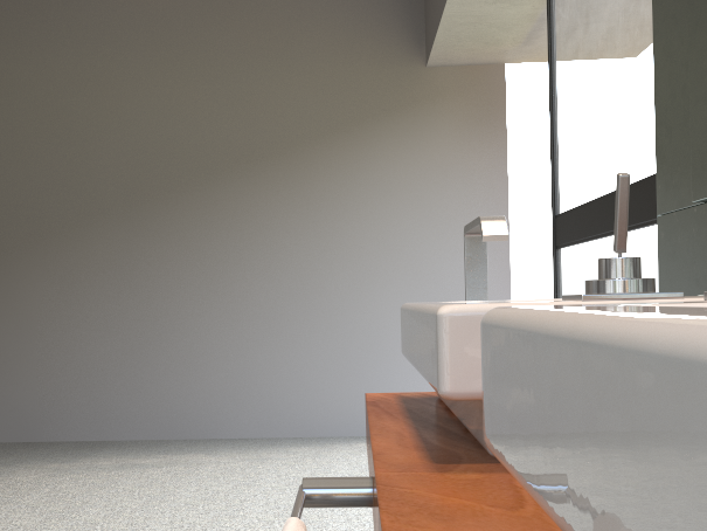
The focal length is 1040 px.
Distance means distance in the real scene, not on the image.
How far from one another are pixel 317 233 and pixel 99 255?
4.62 feet

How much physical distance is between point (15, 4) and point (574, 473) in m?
6.91

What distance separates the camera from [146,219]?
660 cm

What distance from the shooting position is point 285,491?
4.67 m

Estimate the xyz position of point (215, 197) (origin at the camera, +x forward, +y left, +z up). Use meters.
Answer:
(6.61, 0.88, 0.44)

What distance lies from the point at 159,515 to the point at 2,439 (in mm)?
2800

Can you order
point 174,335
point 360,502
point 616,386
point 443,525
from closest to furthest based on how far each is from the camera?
point 616,386, point 443,525, point 360,502, point 174,335

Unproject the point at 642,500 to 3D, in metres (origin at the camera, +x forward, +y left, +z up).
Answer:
(0.28, -0.08, -0.06)

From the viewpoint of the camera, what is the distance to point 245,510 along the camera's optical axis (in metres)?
4.25

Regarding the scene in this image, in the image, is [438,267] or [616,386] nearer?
[616,386]

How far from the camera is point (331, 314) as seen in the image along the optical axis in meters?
6.58

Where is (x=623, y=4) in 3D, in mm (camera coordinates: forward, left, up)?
(7250, -1810, 1756)

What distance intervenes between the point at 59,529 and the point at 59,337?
9.20 feet

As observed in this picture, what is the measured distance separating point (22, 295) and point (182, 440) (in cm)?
141

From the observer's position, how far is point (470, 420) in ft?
3.73

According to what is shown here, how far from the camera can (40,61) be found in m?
6.64

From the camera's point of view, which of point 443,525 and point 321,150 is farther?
point 321,150

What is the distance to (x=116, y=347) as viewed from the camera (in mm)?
6574

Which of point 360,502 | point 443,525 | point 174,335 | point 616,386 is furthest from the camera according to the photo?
point 174,335

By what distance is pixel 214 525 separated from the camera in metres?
3.97

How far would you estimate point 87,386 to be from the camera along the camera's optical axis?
657 cm

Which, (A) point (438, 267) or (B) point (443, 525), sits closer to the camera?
(B) point (443, 525)

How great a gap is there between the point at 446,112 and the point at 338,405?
77.3 inches
